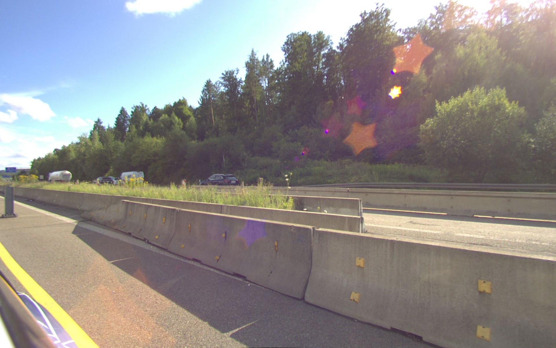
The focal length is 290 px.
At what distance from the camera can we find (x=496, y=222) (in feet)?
26.1

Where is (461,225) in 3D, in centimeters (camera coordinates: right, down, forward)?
(484, 131, 744)

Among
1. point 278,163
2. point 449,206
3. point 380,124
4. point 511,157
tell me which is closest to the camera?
point 449,206

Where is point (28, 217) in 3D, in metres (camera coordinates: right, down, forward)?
(-10.00, 1.74, 11.79)

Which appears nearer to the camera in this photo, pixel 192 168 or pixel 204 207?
pixel 204 207

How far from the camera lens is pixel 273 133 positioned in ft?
192

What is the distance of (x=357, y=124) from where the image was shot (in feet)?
160

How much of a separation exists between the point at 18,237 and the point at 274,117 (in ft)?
228

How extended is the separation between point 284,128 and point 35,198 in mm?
45701

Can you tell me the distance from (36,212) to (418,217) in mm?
16169

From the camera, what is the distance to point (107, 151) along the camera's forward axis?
79373 millimetres

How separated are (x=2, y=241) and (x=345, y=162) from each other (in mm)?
34933

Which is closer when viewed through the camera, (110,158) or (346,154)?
(346,154)

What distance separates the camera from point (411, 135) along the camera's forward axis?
3675cm

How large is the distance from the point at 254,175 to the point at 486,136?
2570 cm

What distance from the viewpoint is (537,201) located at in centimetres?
828

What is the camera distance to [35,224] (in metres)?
9.60

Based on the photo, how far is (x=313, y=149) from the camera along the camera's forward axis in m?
42.4

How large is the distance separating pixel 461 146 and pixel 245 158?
94.2 ft

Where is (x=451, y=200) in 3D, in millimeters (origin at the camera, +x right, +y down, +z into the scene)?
(5948, 906, 9675)

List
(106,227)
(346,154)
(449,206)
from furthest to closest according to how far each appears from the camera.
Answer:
(346,154), (449,206), (106,227)

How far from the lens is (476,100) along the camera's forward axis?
68.1ft

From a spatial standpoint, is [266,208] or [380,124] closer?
[266,208]
